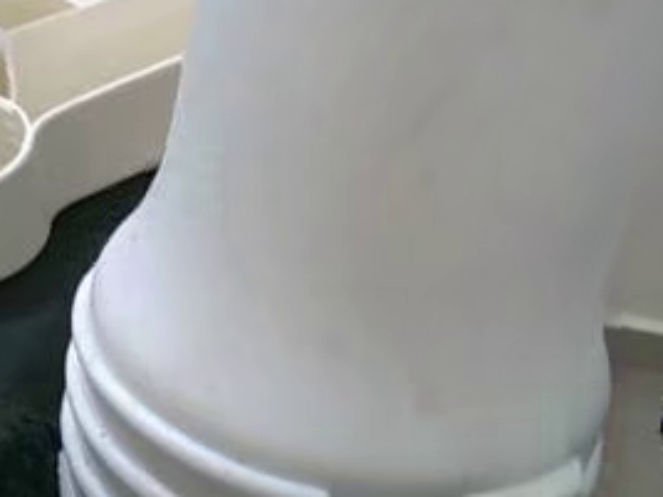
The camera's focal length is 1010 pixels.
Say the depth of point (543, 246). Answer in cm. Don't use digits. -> seven centimetres
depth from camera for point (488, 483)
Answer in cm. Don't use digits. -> eight centimetres
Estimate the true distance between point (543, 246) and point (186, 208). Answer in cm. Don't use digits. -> three centimetres
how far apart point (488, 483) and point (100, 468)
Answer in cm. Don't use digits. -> three centimetres
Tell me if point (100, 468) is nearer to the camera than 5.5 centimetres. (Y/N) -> N
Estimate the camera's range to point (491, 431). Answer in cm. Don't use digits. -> eight centimetres
